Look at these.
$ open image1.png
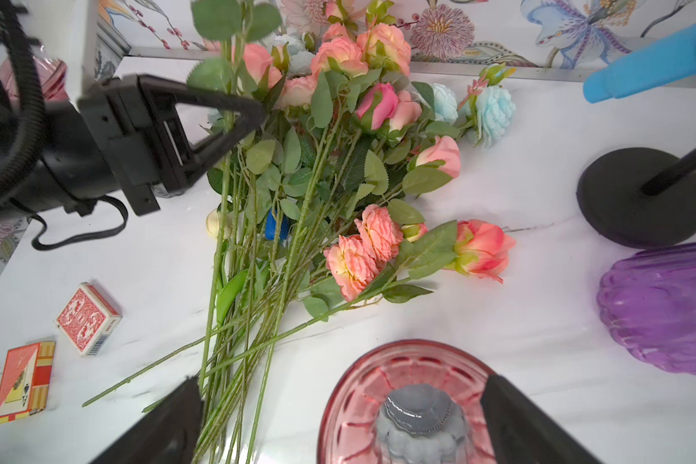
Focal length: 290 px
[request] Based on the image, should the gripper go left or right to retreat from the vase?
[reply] left
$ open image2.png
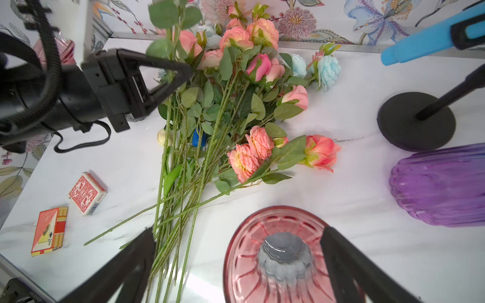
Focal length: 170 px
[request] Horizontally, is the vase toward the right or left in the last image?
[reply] right
